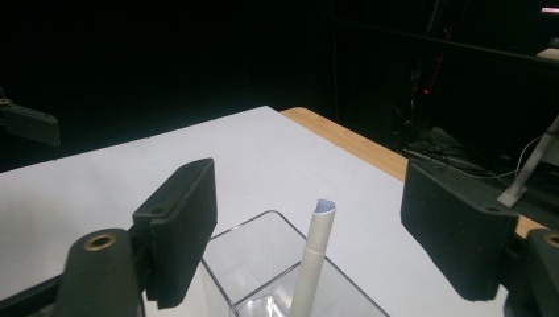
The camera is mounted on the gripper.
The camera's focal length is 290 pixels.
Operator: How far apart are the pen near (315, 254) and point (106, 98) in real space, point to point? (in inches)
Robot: 25.5 in
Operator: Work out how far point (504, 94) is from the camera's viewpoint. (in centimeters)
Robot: 146.6 cm
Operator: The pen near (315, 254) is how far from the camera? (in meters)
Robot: 0.170 m
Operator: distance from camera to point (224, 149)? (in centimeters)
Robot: 46.5 cm
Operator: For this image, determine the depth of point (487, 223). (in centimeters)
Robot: 6.5 cm
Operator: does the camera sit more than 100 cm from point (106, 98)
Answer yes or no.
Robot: no
